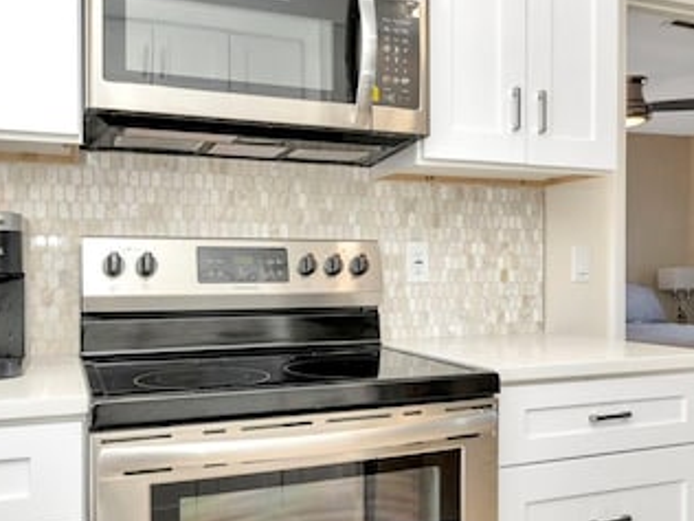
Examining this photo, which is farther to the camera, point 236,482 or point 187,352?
point 187,352

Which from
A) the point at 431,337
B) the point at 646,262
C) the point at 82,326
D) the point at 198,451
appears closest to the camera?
the point at 198,451

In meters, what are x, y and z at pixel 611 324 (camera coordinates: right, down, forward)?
(0.83, 0.20, 2.35)

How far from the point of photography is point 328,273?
80.6 inches

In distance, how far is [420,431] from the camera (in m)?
1.48

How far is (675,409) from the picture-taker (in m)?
1.81

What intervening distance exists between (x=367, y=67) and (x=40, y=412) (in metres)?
1.00

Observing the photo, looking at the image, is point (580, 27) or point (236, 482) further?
point (580, 27)

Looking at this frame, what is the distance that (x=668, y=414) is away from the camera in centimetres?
180

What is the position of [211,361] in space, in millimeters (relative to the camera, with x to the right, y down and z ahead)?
(-319, 241, 1796)

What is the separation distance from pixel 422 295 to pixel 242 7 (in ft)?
3.19

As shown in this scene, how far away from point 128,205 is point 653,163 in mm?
6812

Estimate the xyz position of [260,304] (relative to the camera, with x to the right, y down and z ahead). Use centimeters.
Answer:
(-22, 11, 196)

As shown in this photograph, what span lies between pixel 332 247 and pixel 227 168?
350 millimetres

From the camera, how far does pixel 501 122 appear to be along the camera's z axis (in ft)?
6.42

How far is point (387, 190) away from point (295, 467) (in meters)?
1.05

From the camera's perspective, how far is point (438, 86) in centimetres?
188

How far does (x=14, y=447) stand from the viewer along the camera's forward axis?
1.25 m

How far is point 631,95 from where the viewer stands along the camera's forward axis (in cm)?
454

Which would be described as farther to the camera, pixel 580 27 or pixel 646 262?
pixel 646 262

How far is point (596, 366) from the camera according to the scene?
67.2 inches

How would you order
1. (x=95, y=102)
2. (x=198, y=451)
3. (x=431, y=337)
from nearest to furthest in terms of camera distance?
(x=198, y=451) < (x=95, y=102) < (x=431, y=337)

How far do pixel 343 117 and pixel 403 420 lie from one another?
28.0 inches
